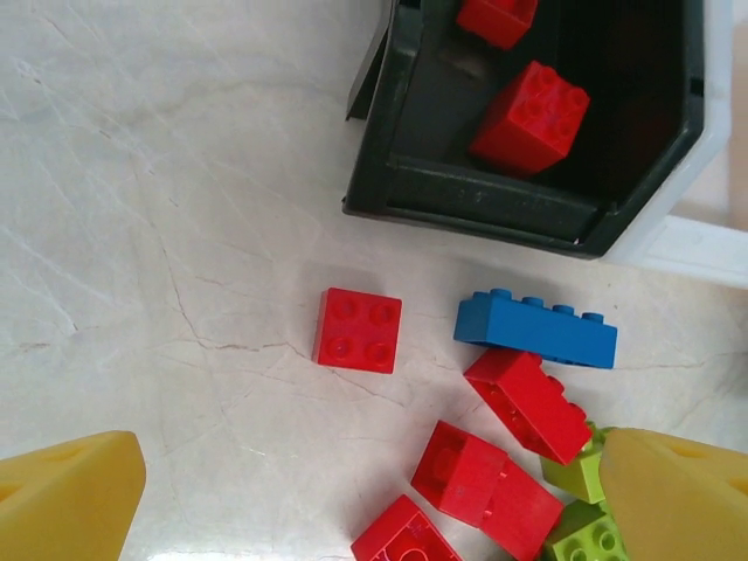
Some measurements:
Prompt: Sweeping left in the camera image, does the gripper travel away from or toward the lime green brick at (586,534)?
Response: away from

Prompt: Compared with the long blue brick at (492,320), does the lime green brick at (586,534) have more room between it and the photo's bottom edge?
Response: no

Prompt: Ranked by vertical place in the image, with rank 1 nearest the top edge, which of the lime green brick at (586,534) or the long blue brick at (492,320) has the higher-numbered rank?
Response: the lime green brick

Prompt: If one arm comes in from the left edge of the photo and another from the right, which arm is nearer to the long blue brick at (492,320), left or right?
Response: right

